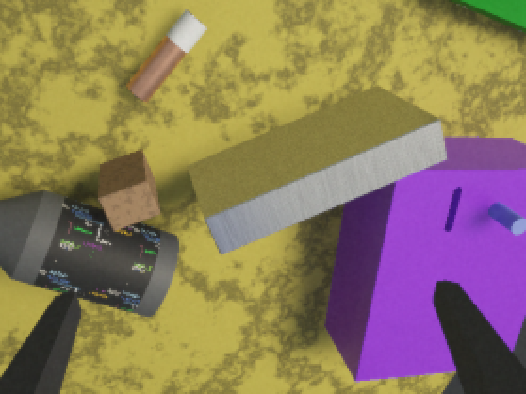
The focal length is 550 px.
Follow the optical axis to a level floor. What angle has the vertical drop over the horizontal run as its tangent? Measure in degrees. 62
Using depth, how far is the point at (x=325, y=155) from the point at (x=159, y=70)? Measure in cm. 12.4
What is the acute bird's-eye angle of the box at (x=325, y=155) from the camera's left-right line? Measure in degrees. 19
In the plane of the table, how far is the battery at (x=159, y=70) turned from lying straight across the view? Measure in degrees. 47
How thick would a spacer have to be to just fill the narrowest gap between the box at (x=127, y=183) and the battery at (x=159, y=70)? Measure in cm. 3.7
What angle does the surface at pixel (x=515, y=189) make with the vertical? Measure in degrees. 90
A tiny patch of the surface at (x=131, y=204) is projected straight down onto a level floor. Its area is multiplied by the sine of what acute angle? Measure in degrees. 90
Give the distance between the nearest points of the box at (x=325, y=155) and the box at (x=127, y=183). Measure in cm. 2.6
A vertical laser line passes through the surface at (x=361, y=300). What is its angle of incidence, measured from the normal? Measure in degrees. 89
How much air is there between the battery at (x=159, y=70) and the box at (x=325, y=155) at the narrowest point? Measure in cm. 5.8
